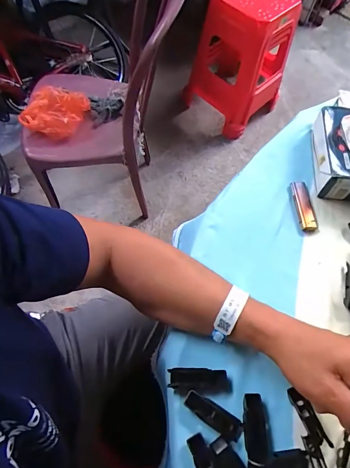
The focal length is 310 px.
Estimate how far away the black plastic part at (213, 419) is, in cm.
34.4
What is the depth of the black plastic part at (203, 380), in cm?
35.9
